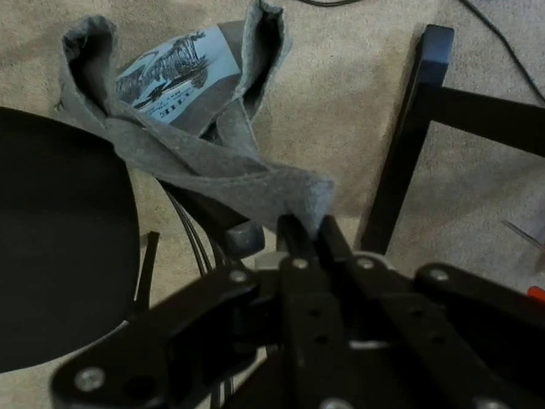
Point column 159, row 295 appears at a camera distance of 1308 mm.
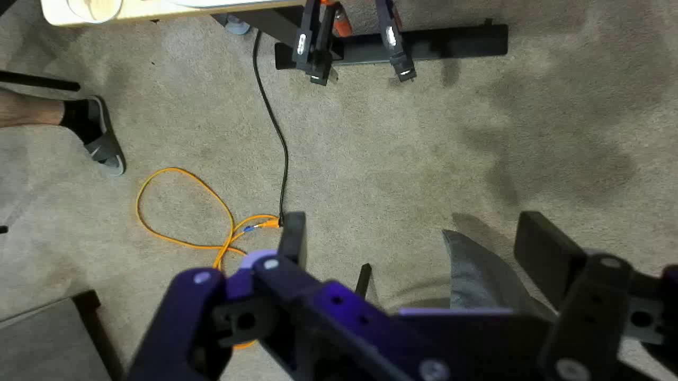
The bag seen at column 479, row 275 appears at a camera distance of 724 mm.
